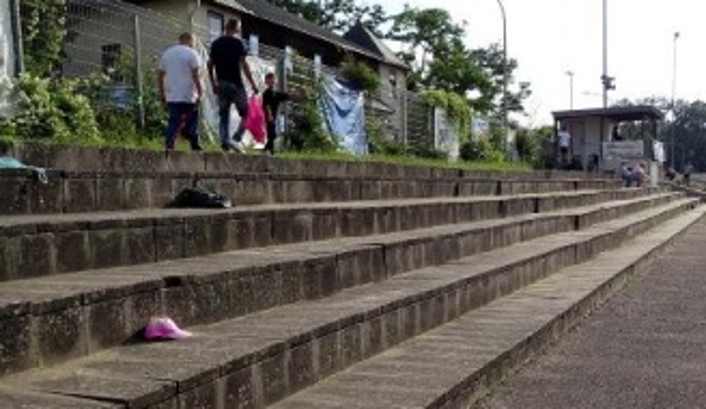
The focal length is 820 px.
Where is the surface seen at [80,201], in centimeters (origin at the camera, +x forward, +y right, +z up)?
(597, -195, 2)

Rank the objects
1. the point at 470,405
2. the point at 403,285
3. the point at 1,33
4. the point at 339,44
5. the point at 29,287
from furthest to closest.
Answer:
the point at 339,44, the point at 1,33, the point at 403,285, the point at 470,405, the point at 29,287

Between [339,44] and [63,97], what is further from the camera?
[339,44]

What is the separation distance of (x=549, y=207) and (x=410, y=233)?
8.26 meters

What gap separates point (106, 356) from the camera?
3.76 m

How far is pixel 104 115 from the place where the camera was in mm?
10238

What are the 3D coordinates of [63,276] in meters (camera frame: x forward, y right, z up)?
(4.41, -1.53, -0.38)

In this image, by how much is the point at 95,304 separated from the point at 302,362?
1.20m

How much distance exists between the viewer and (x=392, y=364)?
17.2ft

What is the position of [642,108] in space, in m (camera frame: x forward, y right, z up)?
(38.16, 13.55, 4.48)

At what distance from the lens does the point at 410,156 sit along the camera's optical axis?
1956cm

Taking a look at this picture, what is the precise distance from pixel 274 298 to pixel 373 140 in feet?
42.6

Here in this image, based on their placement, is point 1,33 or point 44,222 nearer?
point 44,222

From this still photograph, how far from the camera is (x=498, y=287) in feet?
27.2

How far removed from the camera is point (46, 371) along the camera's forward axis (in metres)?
3.45

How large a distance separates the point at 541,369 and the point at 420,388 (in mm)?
1757

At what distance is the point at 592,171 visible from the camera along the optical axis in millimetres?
37733

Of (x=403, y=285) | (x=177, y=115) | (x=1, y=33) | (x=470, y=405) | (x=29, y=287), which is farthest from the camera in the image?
(x=177, y=115)

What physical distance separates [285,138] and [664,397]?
1027 cm

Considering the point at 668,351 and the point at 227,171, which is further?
the point at 227,171

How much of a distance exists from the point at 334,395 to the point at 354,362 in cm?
70

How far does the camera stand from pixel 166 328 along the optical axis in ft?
13.5

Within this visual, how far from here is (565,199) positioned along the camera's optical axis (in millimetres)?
18079
